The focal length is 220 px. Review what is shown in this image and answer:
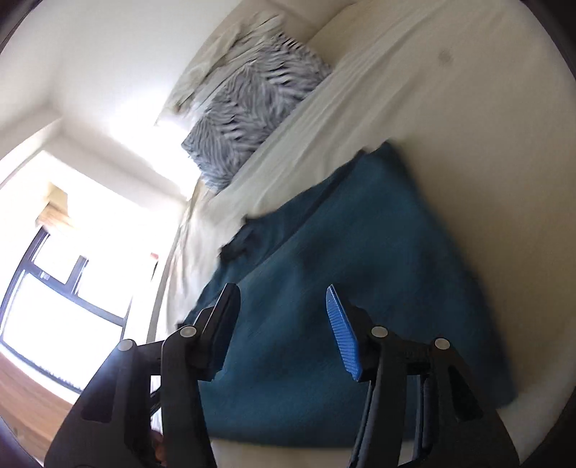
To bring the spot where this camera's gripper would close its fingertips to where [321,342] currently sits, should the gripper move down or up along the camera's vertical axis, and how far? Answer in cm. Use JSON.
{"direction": "down", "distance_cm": 5.8}

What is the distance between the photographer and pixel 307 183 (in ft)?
1.029

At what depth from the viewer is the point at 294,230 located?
27.6cm

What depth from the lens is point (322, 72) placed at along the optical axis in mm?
491

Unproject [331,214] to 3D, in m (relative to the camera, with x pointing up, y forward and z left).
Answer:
(0.018, 0.231, -0.054)

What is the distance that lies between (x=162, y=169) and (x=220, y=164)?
161.3 centimetres

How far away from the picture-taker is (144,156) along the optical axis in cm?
181.2

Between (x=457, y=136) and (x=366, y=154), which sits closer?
(x=457, y=136)

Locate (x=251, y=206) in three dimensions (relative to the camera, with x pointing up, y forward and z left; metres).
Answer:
(0.052, 0.452, 0.059)

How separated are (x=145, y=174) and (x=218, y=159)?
1695 mm

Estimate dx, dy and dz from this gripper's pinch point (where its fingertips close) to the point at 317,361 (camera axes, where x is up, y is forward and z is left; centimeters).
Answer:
(-7.4, 3.4, -3.0)

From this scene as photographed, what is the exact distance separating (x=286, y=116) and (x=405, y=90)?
41.9cm

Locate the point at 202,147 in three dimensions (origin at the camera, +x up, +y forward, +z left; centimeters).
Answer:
(30.0, 71.8, 27.7)

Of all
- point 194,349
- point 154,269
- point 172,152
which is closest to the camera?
point 194,349

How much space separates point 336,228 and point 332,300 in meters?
0.121

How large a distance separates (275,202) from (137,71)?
191.7cm

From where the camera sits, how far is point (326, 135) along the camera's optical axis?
12.93 inches

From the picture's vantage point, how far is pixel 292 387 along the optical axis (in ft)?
0.552

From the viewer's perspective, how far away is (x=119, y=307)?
6.008 feet

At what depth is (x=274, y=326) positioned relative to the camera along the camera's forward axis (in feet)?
0.738

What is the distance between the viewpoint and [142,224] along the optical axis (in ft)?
6.387

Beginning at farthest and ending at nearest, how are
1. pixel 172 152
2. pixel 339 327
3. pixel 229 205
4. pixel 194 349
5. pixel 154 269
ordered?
pixel 154 269
pixel 172 152
pixel 229 205
pixel 339 327
pixel 194 349

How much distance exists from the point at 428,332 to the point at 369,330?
68mm

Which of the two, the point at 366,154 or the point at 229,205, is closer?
the point at 366,154

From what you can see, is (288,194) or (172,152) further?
(172,152)

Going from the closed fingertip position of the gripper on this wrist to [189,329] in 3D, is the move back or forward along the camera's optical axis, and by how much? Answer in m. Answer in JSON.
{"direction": "back", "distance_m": 0.054}

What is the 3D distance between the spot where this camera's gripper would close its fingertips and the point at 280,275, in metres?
0.129
